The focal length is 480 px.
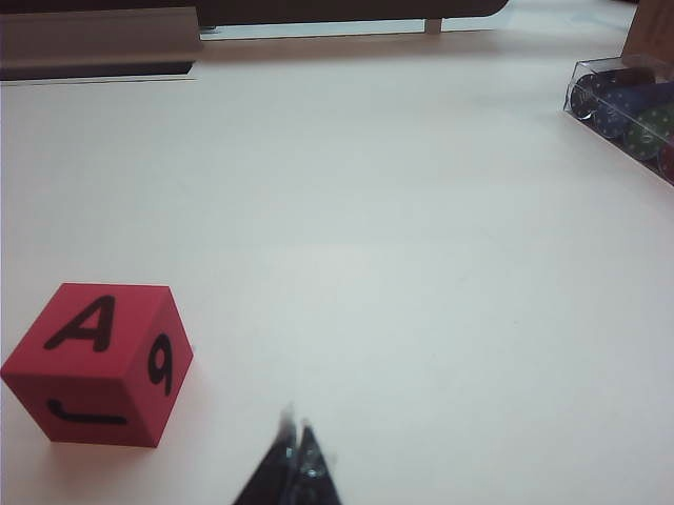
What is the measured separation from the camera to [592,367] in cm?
24.4

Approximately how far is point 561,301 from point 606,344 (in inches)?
1.34

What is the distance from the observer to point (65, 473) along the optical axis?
0.671 ft

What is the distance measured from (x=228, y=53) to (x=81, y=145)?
281 millimetres

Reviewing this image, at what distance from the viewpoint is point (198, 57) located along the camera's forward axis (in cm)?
63.9

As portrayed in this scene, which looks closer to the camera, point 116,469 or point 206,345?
point 116,469

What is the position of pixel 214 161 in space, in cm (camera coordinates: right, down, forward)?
(-11.2, -7.8, 41.7)

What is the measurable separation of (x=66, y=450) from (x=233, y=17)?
0.607m

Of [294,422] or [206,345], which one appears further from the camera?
[206,345]

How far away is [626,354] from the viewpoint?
250mm

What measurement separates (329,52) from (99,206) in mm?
402

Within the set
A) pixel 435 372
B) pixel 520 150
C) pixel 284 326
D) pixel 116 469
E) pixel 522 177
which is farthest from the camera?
pixel 520 150

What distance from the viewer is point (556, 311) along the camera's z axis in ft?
0.898

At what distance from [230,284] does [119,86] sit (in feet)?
1.280

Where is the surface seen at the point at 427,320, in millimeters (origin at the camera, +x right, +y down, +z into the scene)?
(47, 39, 270)

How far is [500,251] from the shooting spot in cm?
31.5

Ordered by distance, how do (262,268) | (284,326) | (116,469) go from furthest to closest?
(262,268) → (284,326) → (116,469)

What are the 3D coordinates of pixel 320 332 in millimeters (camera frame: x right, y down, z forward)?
(-12, 45, 263)

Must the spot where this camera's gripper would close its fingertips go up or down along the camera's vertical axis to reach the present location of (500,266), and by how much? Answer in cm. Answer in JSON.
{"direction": "up", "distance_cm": 2.7}

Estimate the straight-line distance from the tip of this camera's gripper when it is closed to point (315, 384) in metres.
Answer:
0.145

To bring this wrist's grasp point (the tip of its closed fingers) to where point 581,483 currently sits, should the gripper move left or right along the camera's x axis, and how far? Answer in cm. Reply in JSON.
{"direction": "right", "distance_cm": 10.8}

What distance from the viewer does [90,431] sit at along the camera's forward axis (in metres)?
0.209

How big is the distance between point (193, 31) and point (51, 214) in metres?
0.384

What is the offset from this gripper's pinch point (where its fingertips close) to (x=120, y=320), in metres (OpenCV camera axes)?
(-0.086, -0.008, 0.110)

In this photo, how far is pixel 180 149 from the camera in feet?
1.423

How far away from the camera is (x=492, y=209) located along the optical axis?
0.352 metres

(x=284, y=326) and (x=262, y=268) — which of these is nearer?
(x=284, y=326)
